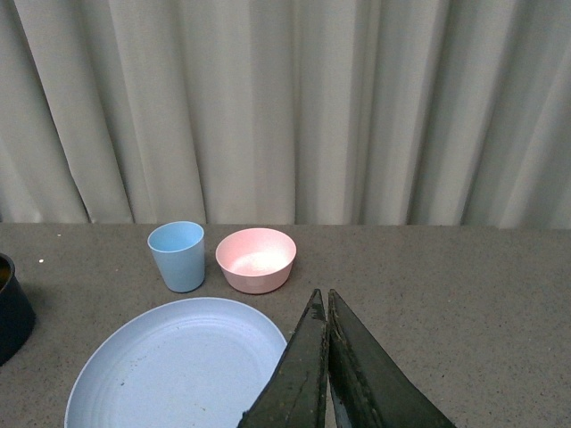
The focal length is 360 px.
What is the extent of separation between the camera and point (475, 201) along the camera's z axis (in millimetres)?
696

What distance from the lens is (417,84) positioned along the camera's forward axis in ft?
1.82

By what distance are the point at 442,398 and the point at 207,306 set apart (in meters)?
0.29

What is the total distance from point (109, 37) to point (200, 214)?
12.73 inches

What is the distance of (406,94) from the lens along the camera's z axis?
57.1 cm

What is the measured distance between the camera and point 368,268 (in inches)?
22.24

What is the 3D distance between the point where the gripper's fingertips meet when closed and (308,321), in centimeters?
1.7

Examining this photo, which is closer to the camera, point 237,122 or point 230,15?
point 230,15

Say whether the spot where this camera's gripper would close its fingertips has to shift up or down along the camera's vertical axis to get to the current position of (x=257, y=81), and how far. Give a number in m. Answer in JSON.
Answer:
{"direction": "up", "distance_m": 0.232}

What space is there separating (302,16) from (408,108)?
0.719ft

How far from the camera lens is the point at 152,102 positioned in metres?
0.55

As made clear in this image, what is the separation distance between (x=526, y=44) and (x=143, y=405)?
717mm

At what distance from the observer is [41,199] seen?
667 mm

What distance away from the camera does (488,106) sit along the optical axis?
0.57 meters

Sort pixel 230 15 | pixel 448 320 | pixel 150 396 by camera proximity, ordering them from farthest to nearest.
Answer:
pixel 230 15 > pixel 448 320 > pixel 150 396

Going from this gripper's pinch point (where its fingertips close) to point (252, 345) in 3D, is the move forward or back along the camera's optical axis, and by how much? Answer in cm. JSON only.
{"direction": "forward", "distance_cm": 32.1}

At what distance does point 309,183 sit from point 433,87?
262mm

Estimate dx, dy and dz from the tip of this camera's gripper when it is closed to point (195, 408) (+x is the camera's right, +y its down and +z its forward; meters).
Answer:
(-0.099, 0.171, 0.258)

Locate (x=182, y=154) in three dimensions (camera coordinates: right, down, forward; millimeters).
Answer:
(-177, -109, 606)

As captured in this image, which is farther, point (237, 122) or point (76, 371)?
point (237, 122)

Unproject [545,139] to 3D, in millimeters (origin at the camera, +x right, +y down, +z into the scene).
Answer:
(428, -130, 580)

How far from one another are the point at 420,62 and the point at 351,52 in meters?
0.11

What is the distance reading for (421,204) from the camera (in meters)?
0.70

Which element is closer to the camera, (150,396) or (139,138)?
(150,396)

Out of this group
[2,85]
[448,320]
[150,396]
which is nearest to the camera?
[150,396]

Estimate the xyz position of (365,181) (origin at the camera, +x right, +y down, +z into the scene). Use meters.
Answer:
(0.152, -0.071, 0.682)

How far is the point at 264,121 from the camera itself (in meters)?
0.58
